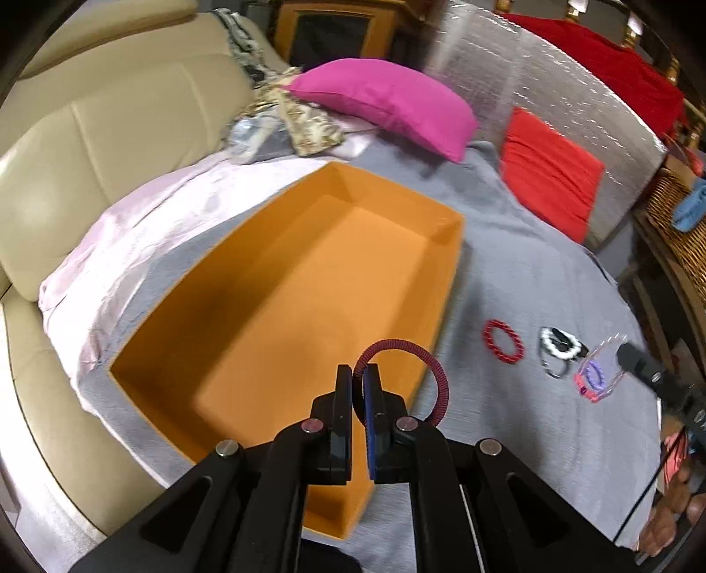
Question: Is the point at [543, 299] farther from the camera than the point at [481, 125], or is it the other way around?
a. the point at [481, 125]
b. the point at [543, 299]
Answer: a

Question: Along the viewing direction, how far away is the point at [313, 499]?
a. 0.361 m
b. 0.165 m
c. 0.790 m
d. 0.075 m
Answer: b

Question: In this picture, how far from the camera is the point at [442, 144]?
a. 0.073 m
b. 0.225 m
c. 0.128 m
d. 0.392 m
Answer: d

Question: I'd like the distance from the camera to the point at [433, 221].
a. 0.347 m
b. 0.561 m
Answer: a

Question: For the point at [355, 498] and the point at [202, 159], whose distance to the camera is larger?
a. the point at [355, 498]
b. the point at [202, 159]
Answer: b

